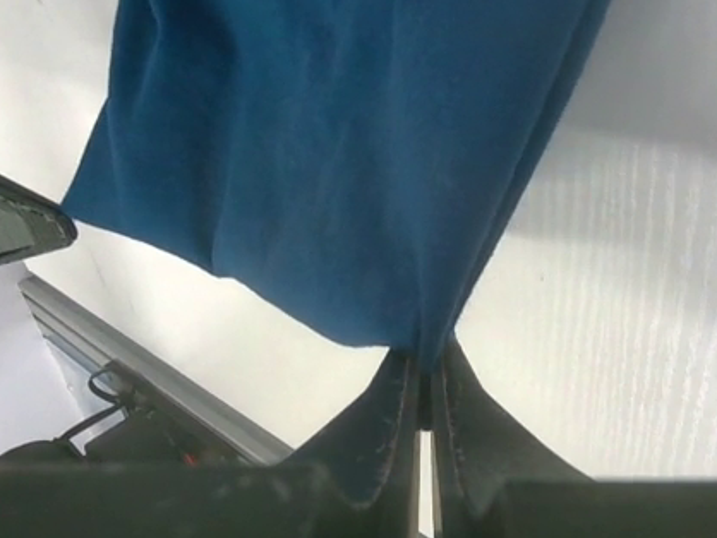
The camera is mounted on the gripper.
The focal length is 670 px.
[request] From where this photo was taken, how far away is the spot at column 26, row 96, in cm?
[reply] 49.5 cm
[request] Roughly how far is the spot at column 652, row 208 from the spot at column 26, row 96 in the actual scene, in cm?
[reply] 45.7 cm
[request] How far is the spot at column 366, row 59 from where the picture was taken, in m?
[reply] 0.210 m
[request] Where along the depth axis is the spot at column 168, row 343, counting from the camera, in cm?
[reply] 52.0 cm
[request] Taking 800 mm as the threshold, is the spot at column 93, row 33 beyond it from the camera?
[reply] no
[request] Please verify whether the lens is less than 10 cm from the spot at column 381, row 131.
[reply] no
